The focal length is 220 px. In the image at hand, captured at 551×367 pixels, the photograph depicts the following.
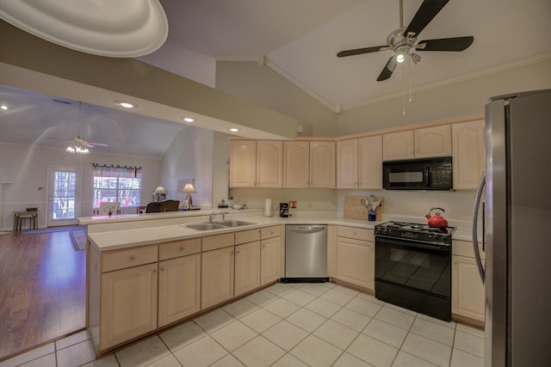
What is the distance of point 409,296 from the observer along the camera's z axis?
254cm

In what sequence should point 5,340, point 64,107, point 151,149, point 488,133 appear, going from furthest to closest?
point 151,149 > point 64,107 > point 5,340 > point 488,133

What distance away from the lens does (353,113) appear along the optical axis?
13.4 ft

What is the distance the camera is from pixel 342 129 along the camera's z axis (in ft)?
13.9

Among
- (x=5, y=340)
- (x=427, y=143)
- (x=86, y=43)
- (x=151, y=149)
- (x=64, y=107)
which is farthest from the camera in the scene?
(x=151, y=149)

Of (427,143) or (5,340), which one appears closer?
(5,340)

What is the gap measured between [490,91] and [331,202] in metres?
2.55

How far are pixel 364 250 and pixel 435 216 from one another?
99 centimetres

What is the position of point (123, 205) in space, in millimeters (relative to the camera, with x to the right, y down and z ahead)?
(-5745, 846, 8430)

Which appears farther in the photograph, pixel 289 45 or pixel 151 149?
pixel 151 149

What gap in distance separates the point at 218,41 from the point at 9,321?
150 inches

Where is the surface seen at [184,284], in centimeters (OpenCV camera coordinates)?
(-89, 99, 219)

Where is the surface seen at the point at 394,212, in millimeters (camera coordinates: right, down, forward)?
(1796, 441, 3357)

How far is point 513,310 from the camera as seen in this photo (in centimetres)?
102

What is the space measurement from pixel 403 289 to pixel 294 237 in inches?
55.7

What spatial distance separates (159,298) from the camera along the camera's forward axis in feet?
6.63

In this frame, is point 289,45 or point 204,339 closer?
point 204,339

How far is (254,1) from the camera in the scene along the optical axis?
2.24 m

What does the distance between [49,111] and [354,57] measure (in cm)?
705

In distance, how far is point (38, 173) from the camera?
6863mm

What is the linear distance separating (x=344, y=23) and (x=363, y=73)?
0.89 metres

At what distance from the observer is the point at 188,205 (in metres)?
5.55

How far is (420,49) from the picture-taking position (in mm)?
2020
